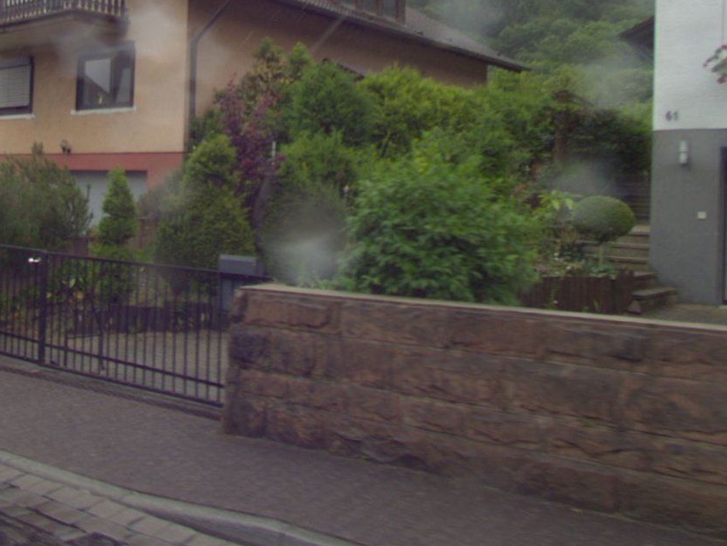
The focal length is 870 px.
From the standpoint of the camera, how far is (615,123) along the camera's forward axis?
60.6 ft

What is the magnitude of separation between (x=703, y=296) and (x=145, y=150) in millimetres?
10066

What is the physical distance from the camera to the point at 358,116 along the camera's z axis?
14862mm

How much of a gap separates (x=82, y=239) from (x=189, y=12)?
703 centimetres

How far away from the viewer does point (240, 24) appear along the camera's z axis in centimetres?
1783

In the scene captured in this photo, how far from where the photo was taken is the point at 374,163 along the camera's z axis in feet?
43.4

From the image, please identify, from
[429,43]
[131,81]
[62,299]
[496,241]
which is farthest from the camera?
[429,43]

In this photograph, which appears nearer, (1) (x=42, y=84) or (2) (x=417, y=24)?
(1) (x=42, y=84)

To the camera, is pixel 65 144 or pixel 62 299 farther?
pixel 65 144

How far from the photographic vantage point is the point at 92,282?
1076cm

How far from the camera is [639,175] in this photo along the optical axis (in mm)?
19073

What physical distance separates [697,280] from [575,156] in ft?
18.6

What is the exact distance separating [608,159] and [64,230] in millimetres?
11690

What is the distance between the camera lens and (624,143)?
61.8ft

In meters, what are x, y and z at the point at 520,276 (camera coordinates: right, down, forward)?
(0.98, 0.00, 6.06)

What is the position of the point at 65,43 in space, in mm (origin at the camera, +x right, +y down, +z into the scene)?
(-6693, -5045, 18583)

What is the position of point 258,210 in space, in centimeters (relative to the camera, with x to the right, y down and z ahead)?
(-131, -74, 1091)

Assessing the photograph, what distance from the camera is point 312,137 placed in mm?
13538

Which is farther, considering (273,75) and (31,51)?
(31,51)

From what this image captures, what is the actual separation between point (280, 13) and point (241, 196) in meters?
9.85

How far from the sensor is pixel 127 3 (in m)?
17.3

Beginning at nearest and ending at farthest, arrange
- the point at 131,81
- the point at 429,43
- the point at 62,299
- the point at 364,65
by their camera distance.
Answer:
the point at 62,299, the point at 131,81, the point at 364,65, the point at 429,43

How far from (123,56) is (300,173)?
9001 millimetres
